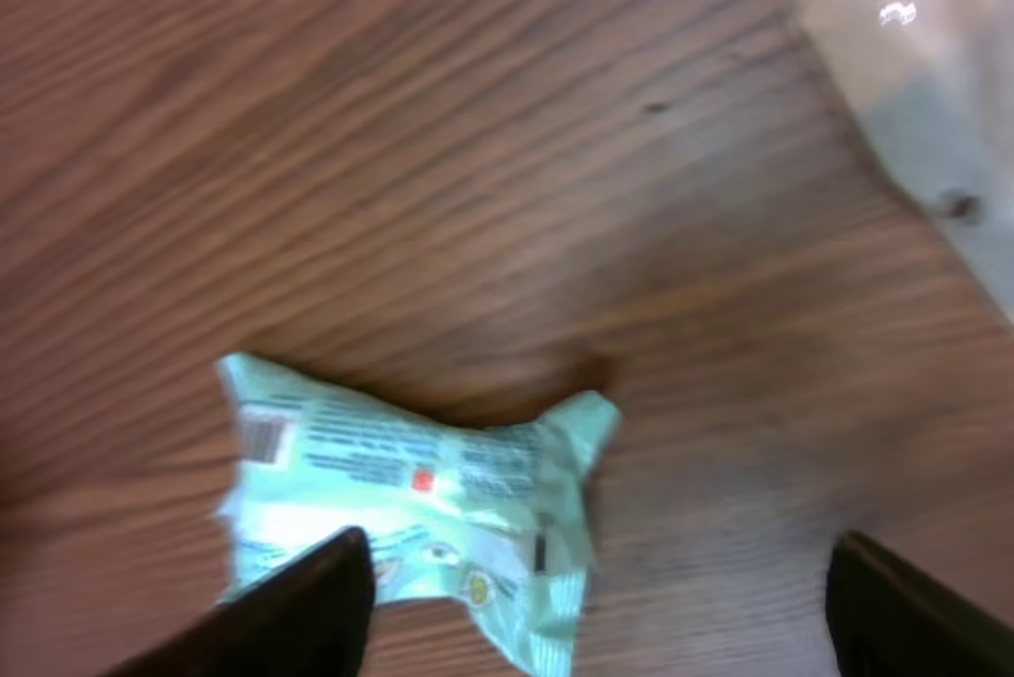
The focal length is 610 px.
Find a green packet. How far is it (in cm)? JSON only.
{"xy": [462, 496], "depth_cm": 16.6}
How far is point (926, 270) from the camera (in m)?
0.171
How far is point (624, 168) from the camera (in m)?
0.178
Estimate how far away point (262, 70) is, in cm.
18.9
